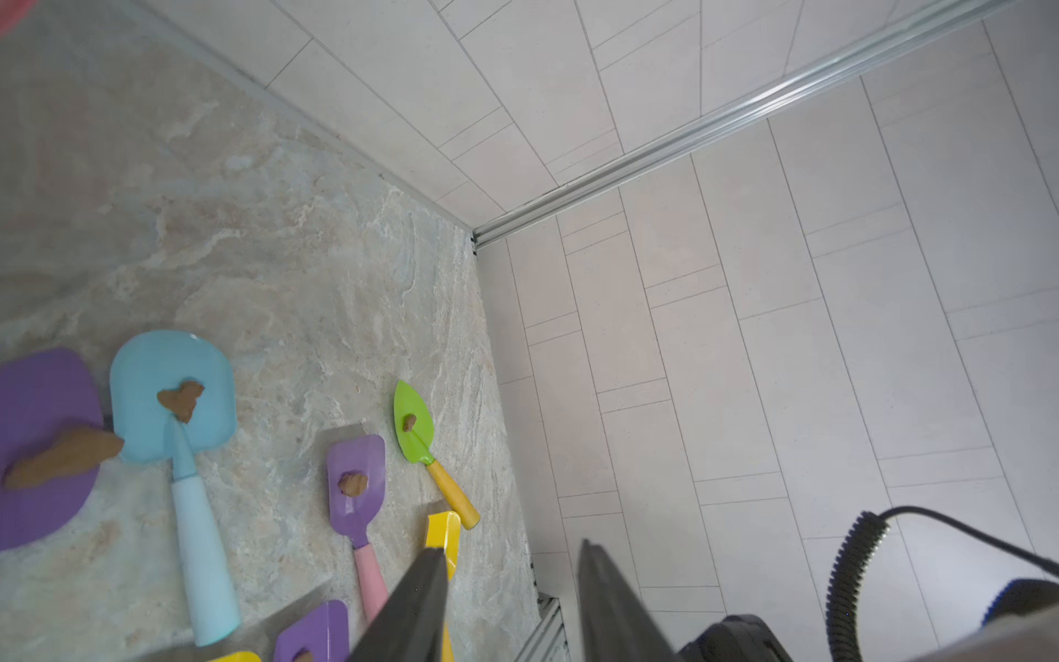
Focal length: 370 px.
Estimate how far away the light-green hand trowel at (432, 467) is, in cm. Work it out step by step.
Real size ≈ 16.8 cm
Edges: (395, 389), (453, 510)
Size in pixels = √((453 − 395)² + (510 − 389)²) = 134 px
Distance = focal length × real size ÷ size in pixels = 370 × 16.8 ÷ 134 = 46.4 cm
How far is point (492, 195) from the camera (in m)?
0.724
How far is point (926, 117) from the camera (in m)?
0.533
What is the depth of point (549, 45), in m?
0.461
